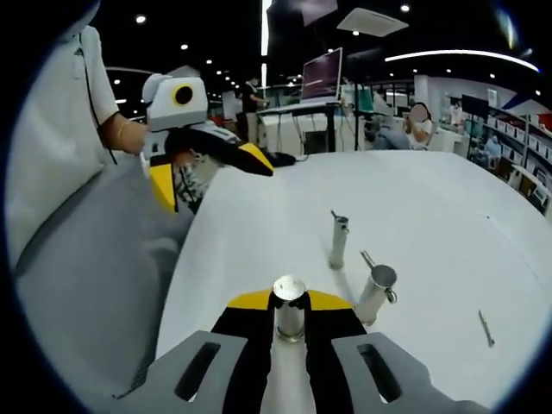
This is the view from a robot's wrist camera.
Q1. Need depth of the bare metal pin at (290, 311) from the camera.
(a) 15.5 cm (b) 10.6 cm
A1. (b) 10.6 cm

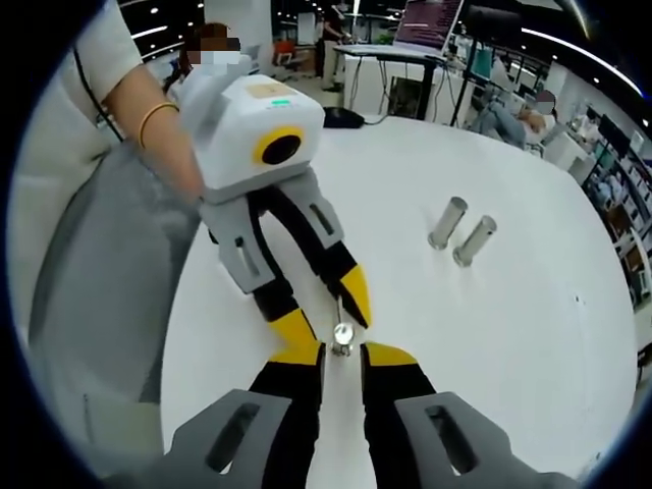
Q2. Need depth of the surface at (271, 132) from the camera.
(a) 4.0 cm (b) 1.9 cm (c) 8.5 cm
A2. (c) 8.5 cm

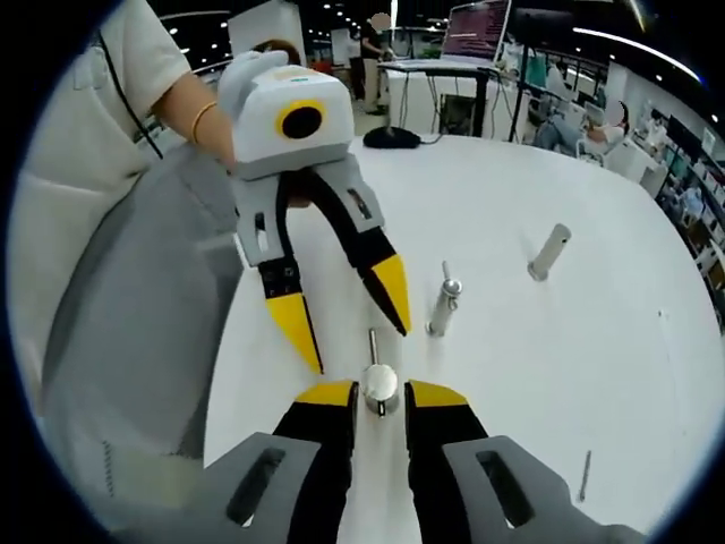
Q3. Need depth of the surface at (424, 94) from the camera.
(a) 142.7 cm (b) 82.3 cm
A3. (a) 142.7 cm

